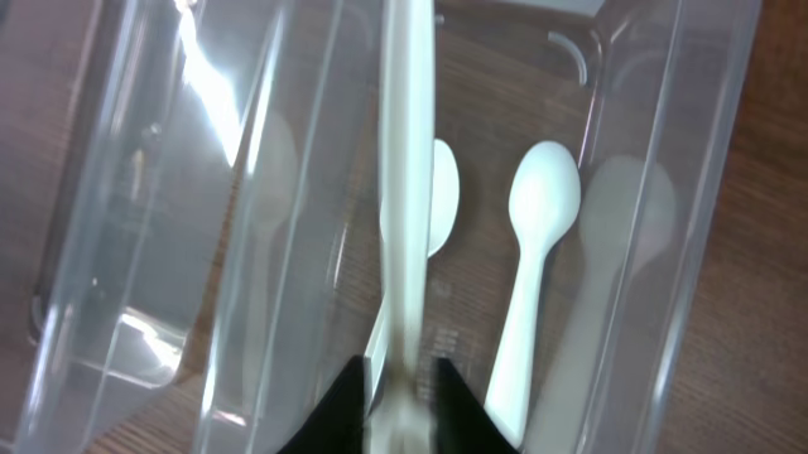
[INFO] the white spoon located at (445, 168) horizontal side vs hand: right
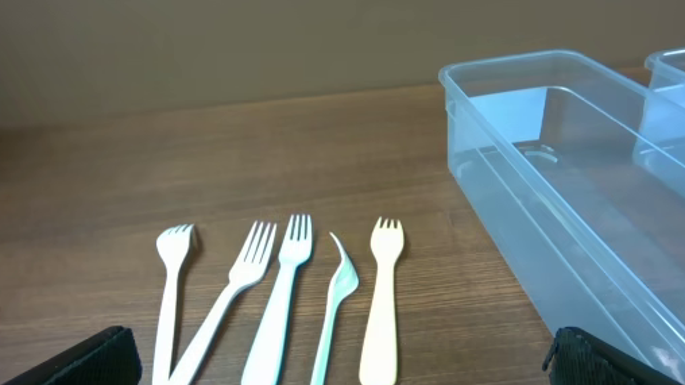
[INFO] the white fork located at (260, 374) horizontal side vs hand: left
